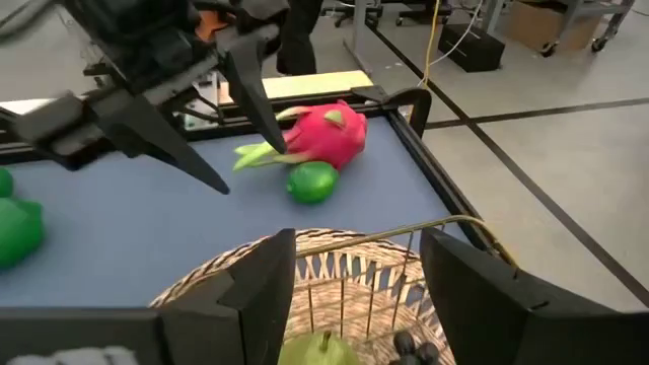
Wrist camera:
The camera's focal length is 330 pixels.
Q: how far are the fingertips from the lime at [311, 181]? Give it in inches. approximately 11.6 inches
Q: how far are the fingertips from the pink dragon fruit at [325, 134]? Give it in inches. approximately 12.6 inches
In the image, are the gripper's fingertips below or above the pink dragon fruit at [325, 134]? below
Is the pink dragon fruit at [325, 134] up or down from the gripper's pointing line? down
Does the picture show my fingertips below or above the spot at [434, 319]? above
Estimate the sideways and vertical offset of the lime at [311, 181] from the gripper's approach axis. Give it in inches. left: 1.1 inches / down: 3.3 inches
